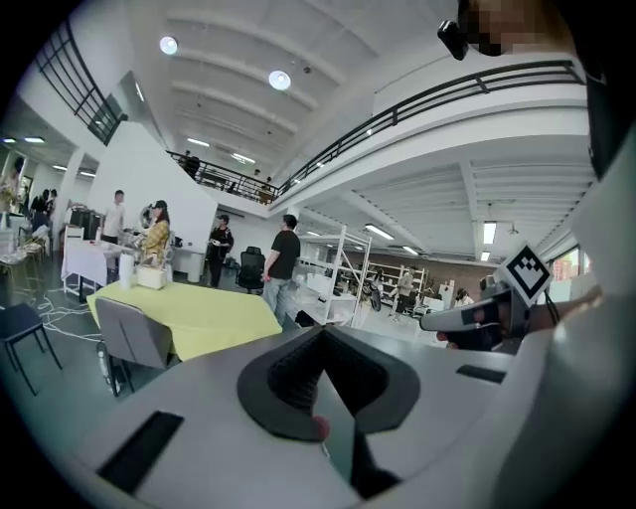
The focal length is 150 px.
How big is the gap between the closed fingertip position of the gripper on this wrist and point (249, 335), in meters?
0.87

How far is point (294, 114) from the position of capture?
4.62m

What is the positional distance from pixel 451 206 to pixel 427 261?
3894 mm

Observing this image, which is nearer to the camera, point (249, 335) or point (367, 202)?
point (249, 335)

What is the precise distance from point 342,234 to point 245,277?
2310 millimetres

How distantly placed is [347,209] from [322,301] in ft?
8.38

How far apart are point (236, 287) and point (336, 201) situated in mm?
3420

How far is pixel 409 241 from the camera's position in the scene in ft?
14.79

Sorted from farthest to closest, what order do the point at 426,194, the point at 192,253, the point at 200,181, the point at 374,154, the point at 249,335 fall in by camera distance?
1. the point at 200,181
2. the point at 192,253
3. the point at 426,194
4. the point at 374,154
5. the point at 249,335

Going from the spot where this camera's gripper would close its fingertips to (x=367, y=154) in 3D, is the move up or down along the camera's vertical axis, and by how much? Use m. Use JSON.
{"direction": "up", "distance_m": 1.337}

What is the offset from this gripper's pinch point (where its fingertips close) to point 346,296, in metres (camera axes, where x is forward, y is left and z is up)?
(2.071, -0.387, -0.636)

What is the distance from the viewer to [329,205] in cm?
384.7

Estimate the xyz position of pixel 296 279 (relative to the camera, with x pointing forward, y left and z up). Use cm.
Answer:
(276.9, 43.9, -54.5)

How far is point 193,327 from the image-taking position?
0.57 metres

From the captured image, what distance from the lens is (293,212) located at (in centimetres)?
373.1

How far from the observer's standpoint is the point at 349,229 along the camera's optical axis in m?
5.47

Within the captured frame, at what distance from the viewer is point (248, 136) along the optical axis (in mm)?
5616

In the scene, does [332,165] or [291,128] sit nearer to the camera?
[332,165]

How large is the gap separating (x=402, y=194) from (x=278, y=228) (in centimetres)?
582.2

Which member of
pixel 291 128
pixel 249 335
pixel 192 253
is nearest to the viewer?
pixel 249 335

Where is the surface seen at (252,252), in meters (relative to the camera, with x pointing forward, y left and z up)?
(3.191, 1.499, -0.025)

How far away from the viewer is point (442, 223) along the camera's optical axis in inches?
113.98

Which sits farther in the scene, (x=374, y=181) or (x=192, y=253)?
(x=192, y=253)

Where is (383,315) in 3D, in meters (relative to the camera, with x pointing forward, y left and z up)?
(4.755, -2.189, -2.252)

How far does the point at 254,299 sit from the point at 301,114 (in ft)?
21.65

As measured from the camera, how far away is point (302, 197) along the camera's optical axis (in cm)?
321.0

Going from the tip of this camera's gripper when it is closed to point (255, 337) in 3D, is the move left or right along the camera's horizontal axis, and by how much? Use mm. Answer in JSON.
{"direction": "left", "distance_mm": 380}
